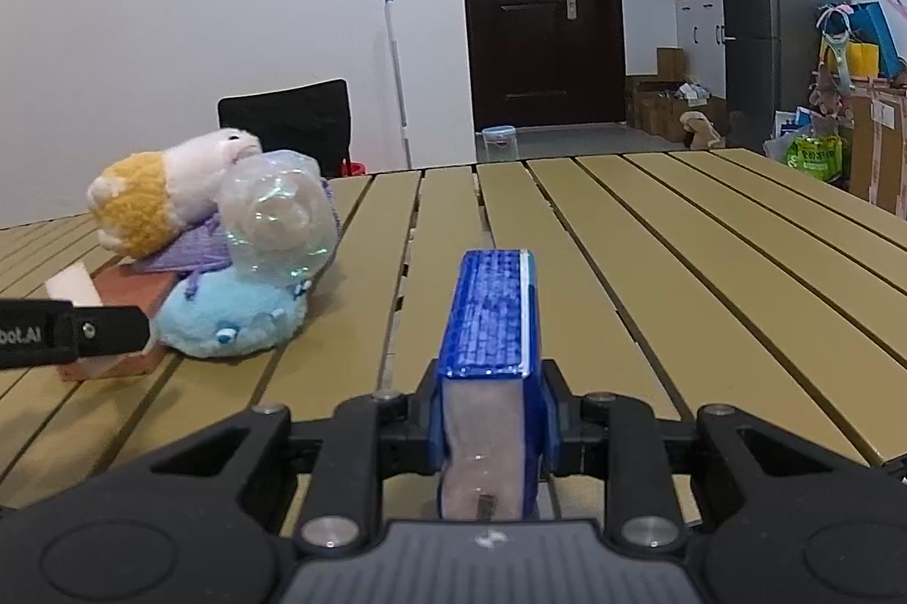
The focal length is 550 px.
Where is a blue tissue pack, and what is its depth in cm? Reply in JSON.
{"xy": [489, 355], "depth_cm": 11.4}
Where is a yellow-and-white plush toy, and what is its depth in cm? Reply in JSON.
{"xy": [148, 196], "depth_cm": 26.6}
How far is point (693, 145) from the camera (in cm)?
299.1
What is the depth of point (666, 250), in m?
0.35
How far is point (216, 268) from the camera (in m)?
0.28
